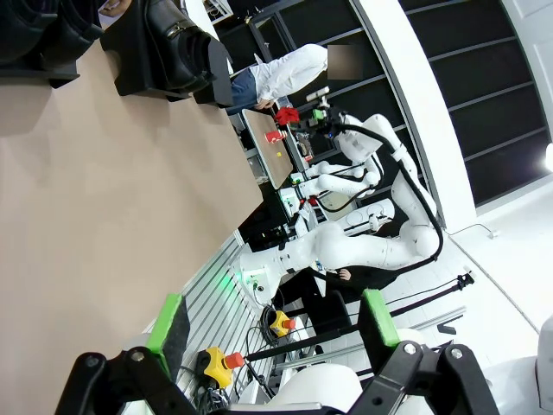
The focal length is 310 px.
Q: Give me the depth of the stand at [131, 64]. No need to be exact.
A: about 523 mm
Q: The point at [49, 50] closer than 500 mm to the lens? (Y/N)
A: Y
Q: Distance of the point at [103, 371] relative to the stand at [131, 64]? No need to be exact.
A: about 597 mm
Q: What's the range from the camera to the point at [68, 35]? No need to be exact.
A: about 243 mm
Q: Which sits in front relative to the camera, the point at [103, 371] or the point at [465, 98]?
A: the point at [103, 371]
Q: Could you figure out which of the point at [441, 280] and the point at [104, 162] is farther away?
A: the point at [441, 280]
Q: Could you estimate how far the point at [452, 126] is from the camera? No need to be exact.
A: about 3712 mm
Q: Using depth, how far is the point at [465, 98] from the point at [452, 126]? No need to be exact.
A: about 467 mm
